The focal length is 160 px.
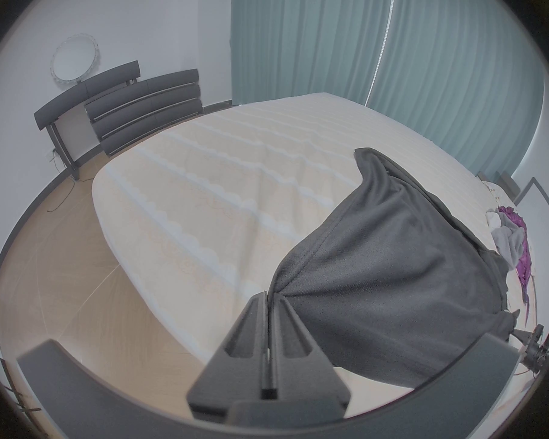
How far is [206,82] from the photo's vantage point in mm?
1359

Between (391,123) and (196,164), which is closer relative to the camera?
(196,164)

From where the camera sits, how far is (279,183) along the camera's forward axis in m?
0.225

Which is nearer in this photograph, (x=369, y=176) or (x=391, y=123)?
(x=369, y=176)

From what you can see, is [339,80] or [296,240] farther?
[339,80]

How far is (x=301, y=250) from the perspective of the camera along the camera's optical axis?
128mm

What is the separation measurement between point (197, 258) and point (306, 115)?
547 mm

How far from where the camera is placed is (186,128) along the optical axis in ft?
1.050

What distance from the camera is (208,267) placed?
142 mm

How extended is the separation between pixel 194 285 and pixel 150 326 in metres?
0.074

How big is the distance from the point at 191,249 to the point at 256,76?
6.866 ft

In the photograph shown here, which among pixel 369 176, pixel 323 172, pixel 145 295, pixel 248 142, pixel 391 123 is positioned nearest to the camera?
pixel 145 295

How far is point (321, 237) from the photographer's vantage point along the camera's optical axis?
0.138 m

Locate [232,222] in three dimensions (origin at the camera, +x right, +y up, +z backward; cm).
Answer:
(-4.8, -0.4, -17.6)

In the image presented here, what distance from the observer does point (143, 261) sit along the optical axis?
0.136 meters

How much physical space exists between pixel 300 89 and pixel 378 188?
67.29 inches

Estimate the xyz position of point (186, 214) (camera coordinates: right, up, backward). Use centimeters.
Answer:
(-10.7, 0.6, -17.5)

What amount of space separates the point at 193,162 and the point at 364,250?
0.276 m

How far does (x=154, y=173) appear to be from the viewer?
0.700ft

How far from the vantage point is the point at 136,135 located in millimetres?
1054

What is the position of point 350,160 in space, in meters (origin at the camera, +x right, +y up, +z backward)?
(0.160, 0.122, -0.299)

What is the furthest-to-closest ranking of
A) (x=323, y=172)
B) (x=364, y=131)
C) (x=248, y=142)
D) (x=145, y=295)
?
1. (x=364, y=131)
2. (x=248, y=142)
3. (x=323, y=172)
4. (x=145, y=295)

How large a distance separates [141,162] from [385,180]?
1.422 feet
